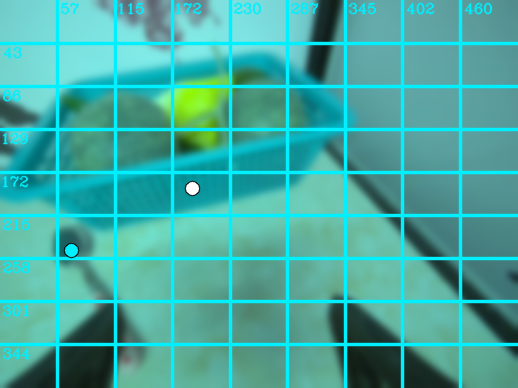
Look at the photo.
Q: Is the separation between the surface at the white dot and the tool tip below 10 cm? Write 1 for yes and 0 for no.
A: 0
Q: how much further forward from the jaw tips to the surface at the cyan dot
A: 12.2 cm.
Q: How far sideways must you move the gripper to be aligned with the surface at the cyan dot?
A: Left: 17.4 cm.
